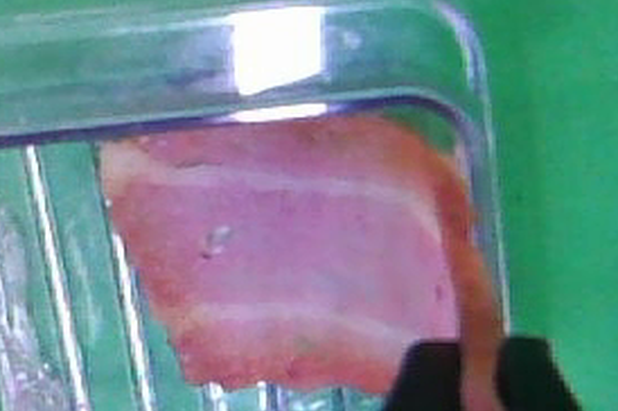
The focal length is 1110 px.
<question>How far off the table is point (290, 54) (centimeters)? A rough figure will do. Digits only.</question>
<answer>0</answer>
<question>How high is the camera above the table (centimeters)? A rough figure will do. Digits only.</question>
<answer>18</answer>
